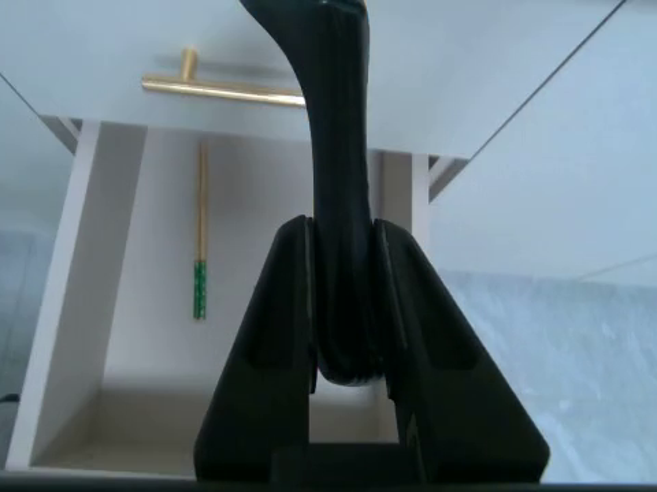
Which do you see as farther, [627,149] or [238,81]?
[627,149]

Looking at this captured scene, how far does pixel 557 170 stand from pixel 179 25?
413 mm

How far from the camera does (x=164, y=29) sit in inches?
11.17

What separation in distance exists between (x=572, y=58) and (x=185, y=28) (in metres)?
0.264

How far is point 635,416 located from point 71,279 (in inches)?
42.48

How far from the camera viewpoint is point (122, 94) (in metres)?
0.350

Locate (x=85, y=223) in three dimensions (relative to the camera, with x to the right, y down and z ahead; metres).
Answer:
(-0.236, -0.022, 0.425)

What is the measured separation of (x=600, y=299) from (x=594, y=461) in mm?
330

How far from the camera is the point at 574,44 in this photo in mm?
303

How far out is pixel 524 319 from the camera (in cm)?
96.8

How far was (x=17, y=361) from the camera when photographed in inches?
32.91

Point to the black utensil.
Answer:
(337, 123)

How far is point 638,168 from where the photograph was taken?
49.7 centimetres

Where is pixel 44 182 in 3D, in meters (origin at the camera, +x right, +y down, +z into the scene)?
(-0.341, -0.076, 0.522)

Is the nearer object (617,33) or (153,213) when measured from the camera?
(617,33)

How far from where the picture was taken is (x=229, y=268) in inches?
22.10

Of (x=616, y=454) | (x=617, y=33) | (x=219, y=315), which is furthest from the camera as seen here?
(x=616, y=454)

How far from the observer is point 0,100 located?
1.174 feet
